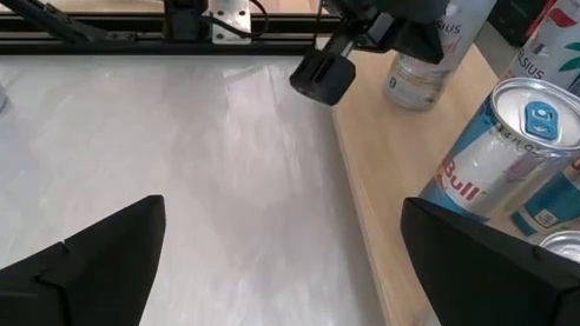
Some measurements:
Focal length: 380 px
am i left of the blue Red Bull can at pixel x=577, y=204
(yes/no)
yes
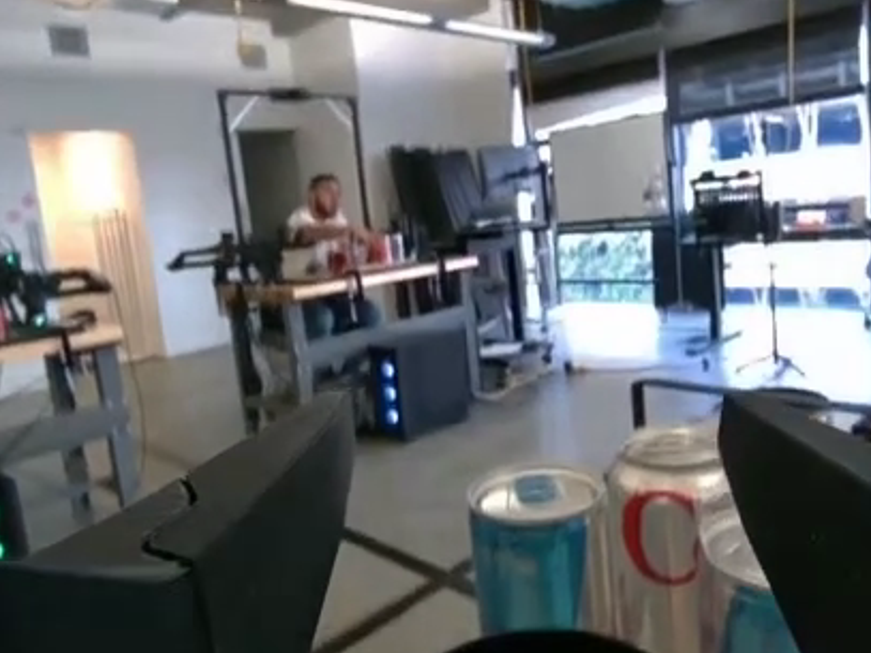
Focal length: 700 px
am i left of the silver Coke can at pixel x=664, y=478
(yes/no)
yes
